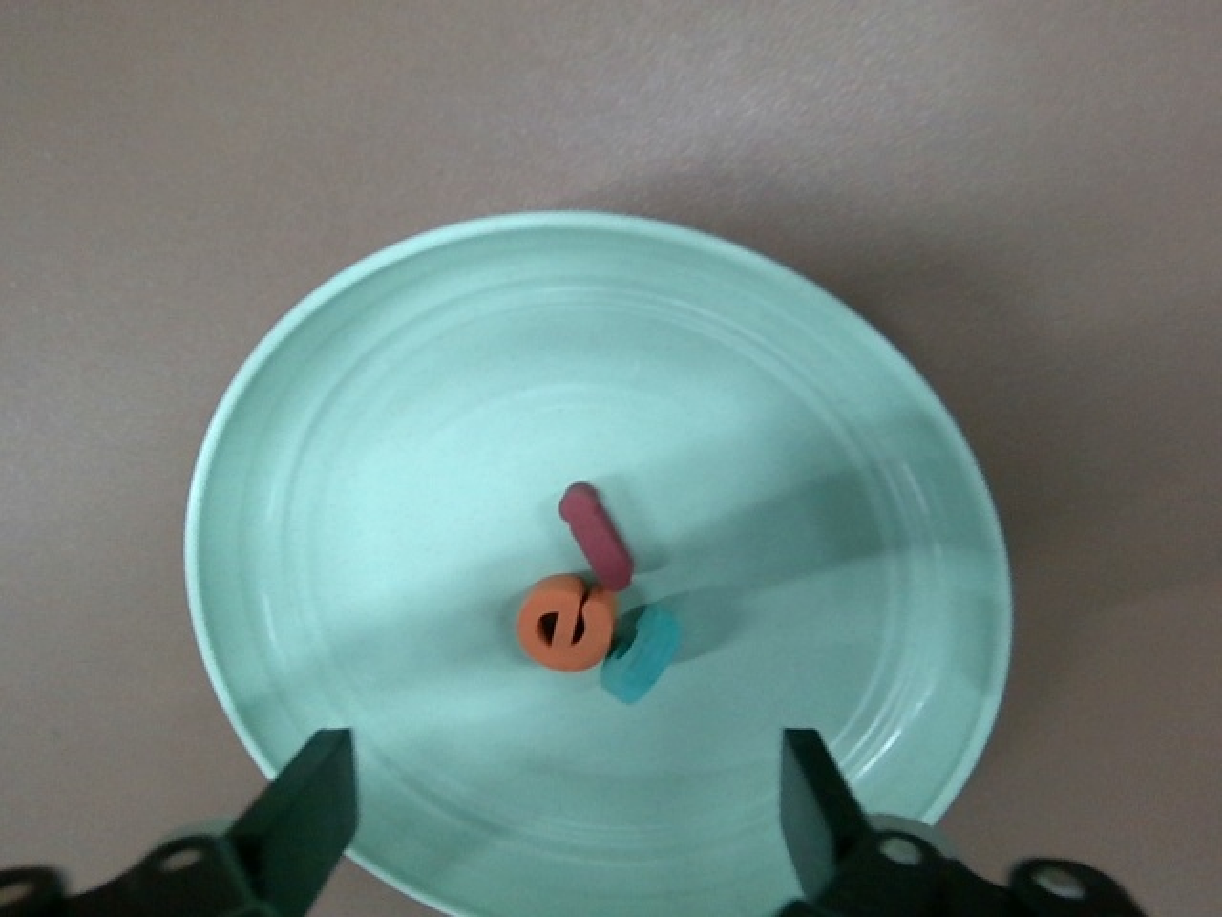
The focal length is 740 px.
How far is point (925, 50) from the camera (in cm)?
15.0
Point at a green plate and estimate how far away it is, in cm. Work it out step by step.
Location: (476, 421)
Endpoints: (186, 564), (1007, 564)
Apparent size = 1007 − 186 = 821 px
Real size ≈ 19.0 cm
Depth = focal length × real size ÷ apparent size = 740 × 19.0 ÷ 821 = 17.1 cm
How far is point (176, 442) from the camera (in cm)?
20.1
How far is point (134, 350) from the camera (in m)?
0.194
